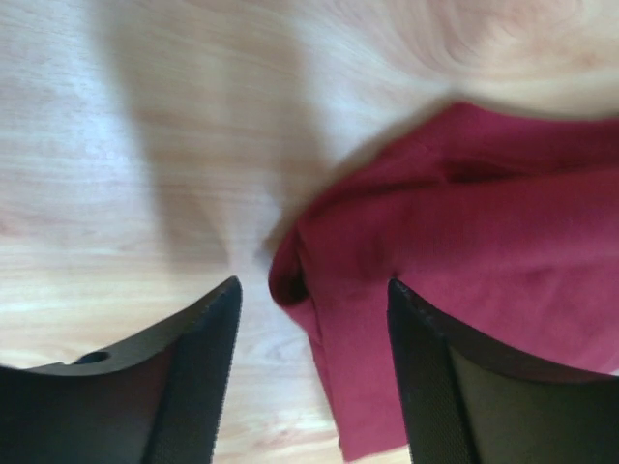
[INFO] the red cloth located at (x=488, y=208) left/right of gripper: Right
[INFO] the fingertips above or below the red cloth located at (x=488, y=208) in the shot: Below
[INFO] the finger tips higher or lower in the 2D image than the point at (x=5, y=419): Higher
